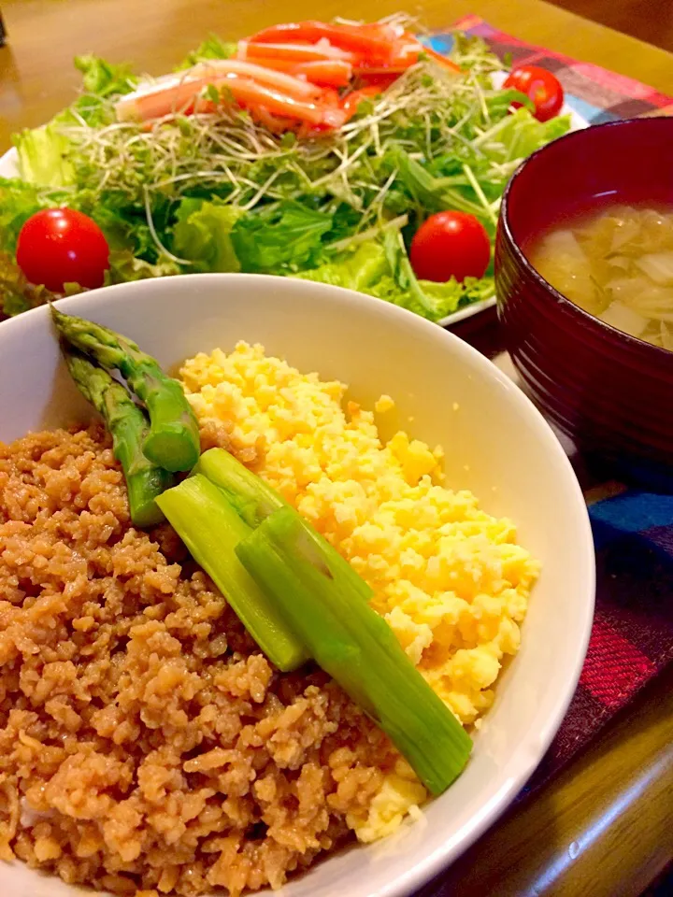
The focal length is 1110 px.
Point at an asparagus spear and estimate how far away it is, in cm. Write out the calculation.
Position in the image: (353, 645)
Endpoints: (261, 524), (457, 774)
Apparent size = √((457 - 261)² + (774 - 524)²) = 318 px
True size ≈ 5.9 cm
Distance from the camera = focal length × true size / apparent size = 1110 × 5.9 / 318 = 20.6 cm
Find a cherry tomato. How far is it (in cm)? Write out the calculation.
Position in the image: (63, 249)
Endpoints: (19, 236), (108, 263)
Apparent size = √((108 - 19)² + (263 - 236)²) = 93 px
True size ≈ 2.8 cm
Distance from the camera = focal length × true size / apparent size = 1110 × 2.8 / 93 = 33.4 cm
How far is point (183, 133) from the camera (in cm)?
40.4
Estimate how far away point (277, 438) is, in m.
0.24
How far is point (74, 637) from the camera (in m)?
0.21
